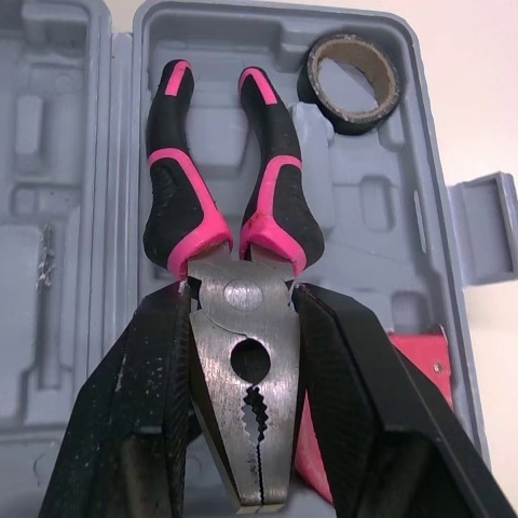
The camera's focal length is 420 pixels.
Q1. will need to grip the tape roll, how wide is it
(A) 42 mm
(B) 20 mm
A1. A

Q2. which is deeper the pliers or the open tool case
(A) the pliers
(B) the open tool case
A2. B

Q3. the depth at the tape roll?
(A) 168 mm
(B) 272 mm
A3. A

